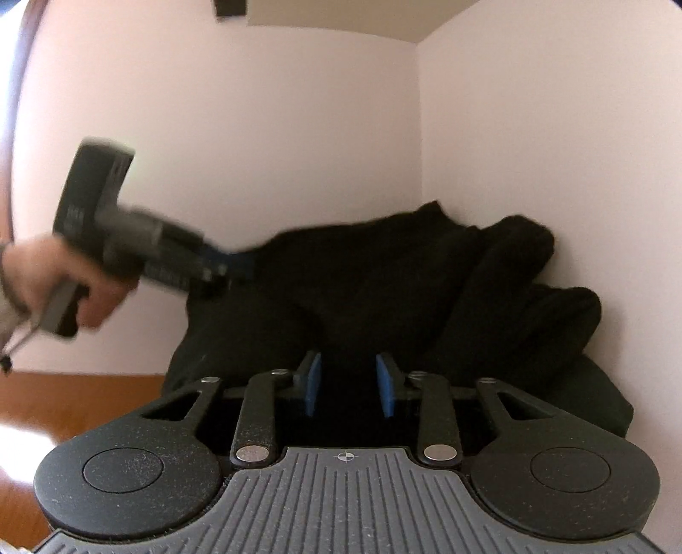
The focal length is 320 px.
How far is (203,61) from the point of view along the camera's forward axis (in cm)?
33.2

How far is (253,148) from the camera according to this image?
15.64 inches

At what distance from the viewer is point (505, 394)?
80mm

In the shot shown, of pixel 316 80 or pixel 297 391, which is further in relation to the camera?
pixel 316 80

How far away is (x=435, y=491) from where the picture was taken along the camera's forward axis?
0.152 feet

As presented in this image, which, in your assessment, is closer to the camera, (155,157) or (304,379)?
(304,379)

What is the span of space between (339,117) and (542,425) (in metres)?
0.441

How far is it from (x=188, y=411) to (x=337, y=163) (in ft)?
1.338

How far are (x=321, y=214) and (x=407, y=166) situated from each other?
0.491 ft

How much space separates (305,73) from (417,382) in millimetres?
451

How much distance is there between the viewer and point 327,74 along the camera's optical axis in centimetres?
38.1

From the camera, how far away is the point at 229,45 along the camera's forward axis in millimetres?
335

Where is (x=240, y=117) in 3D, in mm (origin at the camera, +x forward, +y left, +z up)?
(379, 150, 241)

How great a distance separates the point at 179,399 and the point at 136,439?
0.073 feet

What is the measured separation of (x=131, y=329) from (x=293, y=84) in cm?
41.8

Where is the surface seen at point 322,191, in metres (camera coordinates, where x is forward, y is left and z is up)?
(0.426, 0.034, 0.137)

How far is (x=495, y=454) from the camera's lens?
5.4 cm

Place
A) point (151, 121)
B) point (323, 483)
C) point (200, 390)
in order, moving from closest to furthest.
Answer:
point (323, 483)
point (200, 390)
point (151, 121)

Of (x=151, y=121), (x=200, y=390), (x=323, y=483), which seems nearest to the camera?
(x=323, y=483)

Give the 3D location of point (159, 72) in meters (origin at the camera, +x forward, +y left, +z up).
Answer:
(0.310, 0.265, 0.307)

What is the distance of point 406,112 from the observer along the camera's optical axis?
16.60 inches

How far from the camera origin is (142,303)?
374 millimetres

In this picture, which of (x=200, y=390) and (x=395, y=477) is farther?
(x=200, y=390)
